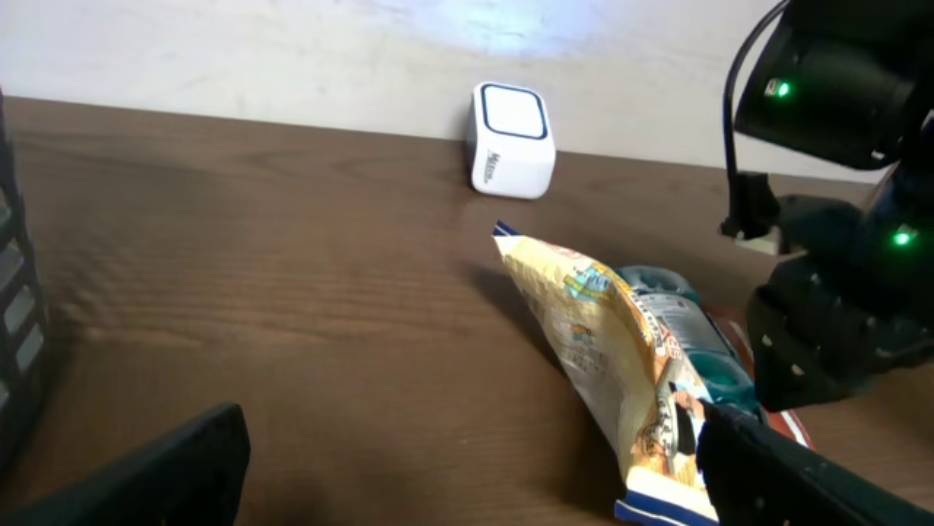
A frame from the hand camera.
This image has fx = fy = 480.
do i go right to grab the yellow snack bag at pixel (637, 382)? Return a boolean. true
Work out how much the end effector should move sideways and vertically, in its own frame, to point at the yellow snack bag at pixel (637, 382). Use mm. The gripper should go 83 mm right and 82 mm down.
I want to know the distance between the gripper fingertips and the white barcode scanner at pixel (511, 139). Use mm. It measures 436 mm.
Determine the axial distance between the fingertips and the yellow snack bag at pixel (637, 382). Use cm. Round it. About 11 cm.
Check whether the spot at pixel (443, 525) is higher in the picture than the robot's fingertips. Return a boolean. False.
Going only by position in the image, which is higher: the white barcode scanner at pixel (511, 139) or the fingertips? The white barcode scanner at pixel (511, 139) is higher in the image.
